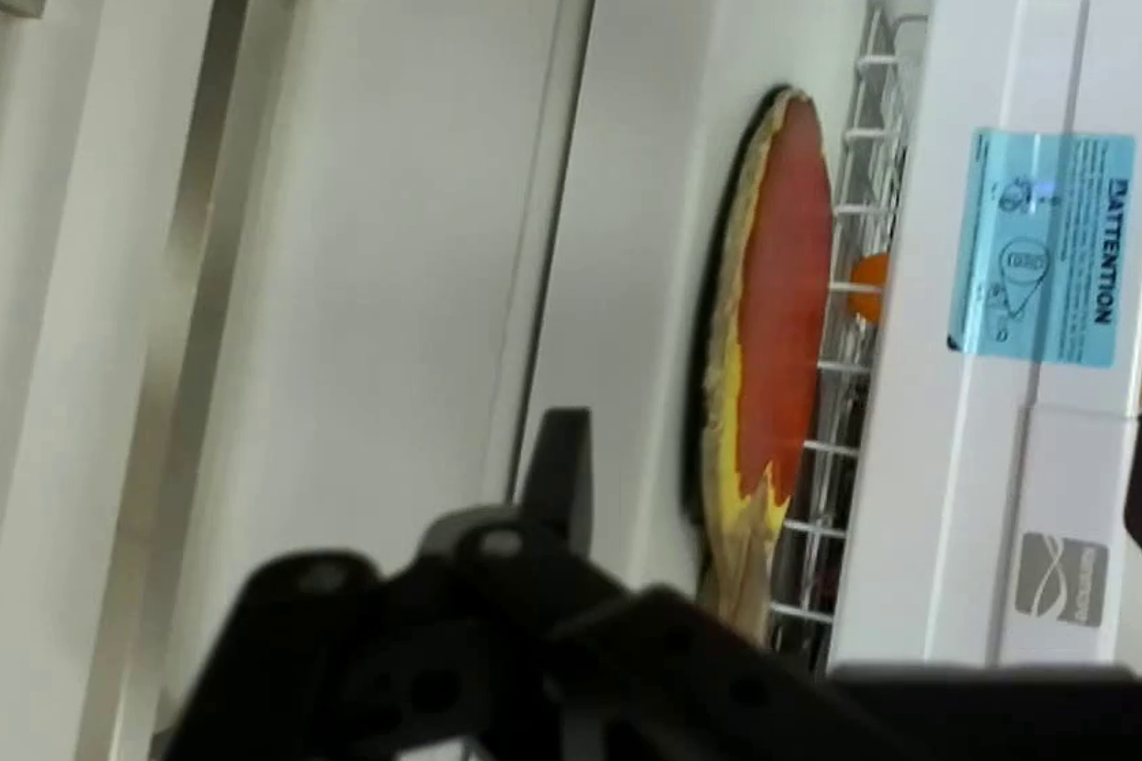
The breadth of the light-blue label is about 2.4 inches.
The estimate for the length of the light-blue label is 3.7 inches.
